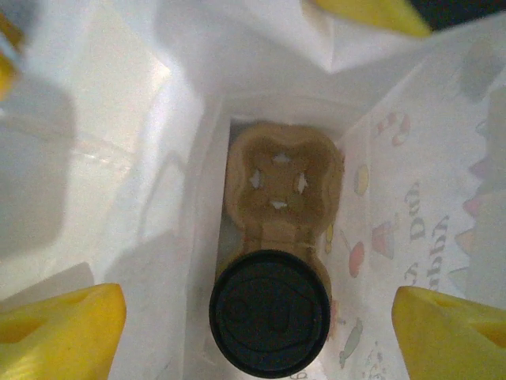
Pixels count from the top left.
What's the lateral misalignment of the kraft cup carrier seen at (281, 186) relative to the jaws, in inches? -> Just about 0.9 inches to the right.
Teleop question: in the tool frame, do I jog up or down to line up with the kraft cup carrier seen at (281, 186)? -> Go down.
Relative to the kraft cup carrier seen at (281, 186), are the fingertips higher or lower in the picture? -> In the picture, the fingertips appear lower than the kraft cup carrier seen at (281, 186).
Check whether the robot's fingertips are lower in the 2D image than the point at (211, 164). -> Yes.
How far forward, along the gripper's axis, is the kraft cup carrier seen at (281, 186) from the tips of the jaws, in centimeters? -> Around 22.3 centimeters forward.
